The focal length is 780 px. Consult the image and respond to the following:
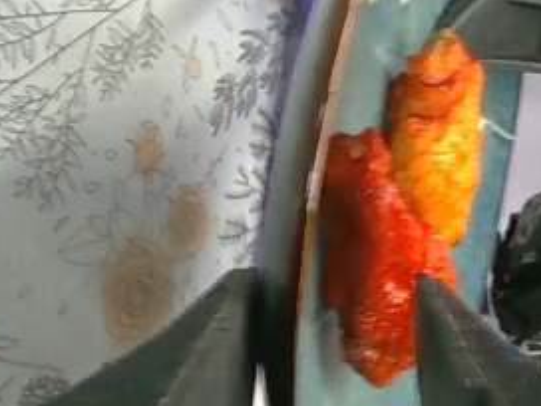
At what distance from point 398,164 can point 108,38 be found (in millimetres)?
134

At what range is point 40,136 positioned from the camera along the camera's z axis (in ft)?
0.84

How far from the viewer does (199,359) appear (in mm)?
99

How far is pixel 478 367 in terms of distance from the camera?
0.09 meters

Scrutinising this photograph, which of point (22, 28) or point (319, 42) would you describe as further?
point (22, 28)

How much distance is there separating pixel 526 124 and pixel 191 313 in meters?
0.73

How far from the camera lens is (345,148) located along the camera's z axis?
16.8 centimetres

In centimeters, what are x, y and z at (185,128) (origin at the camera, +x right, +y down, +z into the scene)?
(-3.4, -3.1, 32.5)

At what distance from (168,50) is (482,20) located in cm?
13.0

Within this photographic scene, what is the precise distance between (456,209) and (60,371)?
143 millimetres

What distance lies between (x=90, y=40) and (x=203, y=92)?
0.233ft

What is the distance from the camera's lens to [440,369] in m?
0.11

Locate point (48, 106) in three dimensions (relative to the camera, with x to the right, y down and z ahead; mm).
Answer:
(-71, -31, 259)

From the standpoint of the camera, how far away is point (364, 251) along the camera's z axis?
0.17m

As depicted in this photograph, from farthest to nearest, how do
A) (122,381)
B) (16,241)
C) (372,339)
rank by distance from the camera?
1. (16,241)
2. (372,339)
3. (122,381)

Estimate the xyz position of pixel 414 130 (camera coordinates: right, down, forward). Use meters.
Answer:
(0.037, -0.019, 0.196)

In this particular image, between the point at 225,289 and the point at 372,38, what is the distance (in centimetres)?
8.5

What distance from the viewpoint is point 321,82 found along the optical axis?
0.394 ft

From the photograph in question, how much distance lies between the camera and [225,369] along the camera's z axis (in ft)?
0.35

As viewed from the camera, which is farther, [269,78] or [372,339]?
[269,78]

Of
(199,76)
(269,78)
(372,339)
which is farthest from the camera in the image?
(269,78)

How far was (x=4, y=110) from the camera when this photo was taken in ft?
0.80

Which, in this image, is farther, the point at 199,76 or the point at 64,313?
the point at 199,76
